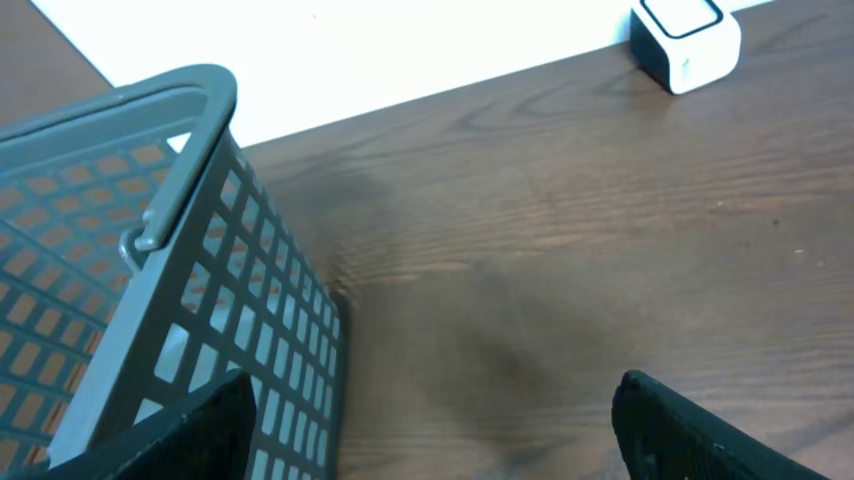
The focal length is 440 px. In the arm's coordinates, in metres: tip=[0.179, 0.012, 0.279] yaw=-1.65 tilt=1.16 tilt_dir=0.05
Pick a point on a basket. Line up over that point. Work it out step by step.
Basket: at (220, 307)
Where the gripper would land: below the picture
Gap right in the picture ≈ -0.146 m
Gap up in the picture ≈ 0.091 m
Picture right, in the arm's axes = (cos(yaw), sin(yaw)) = (cos(-1.65), sin(-1.65)) = (-0.079, -0.997)
Picture up, in the arm's axes = (-sin(yaw), cos(yaw)) = (0.997, -0.079)
Move = gap right · picture right + gap up · picture up = -0.146 · (-0.079, -0.997) + 0.091 · (0.997, -0.079) = (0.102, 0.138) m
New position = tip + move = (0.179, 0.012) + (0.102, 0.138) = (0.281, 0.150) m
Length of the move = √(0.102² + 0.138²) = 0.172 m
Lined up before the move (within 0.02 m)? 0.172 ≥ 0.02, so no
